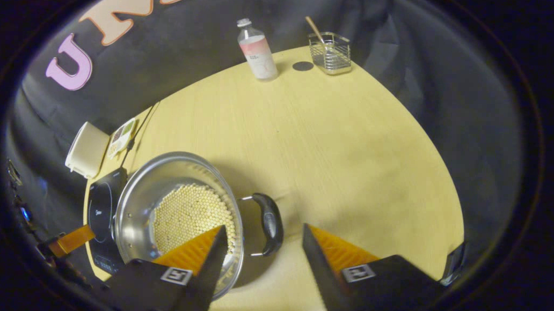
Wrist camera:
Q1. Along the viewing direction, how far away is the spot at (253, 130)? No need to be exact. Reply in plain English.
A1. The spot at (253, 130) lies at roughly 12 in from the camera.

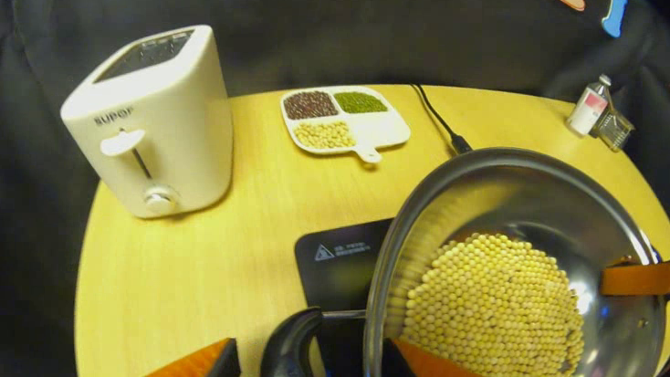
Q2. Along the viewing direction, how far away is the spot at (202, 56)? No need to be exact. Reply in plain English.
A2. The spot at (202, 56) lies at roughly 7 in from the camera.

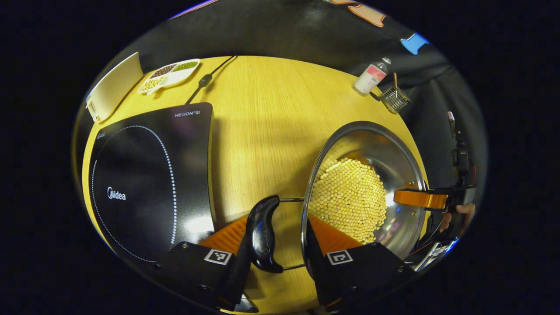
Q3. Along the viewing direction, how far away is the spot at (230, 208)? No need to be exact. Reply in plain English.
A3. The spot at (230, 208) lies at roughly 6 in from the camera.

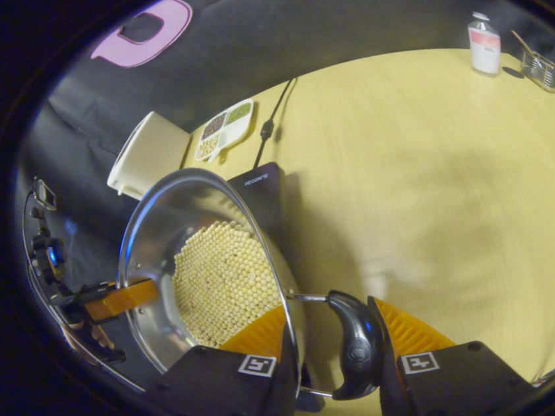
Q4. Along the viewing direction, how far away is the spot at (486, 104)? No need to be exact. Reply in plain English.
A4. The spot at (486, 104) lies at roughly 6 in from the camera.

